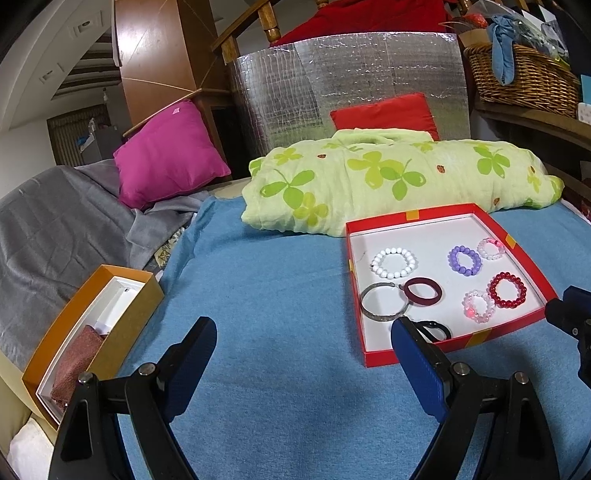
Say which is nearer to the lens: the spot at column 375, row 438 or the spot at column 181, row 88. the spot at column 375, row 438
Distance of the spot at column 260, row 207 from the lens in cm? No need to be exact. ~46 centimetres
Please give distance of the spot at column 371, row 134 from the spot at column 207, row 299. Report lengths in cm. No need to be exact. ~70 centimetres
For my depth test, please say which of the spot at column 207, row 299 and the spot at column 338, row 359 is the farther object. the spot at column 207, row 299
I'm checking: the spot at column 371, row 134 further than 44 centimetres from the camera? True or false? true
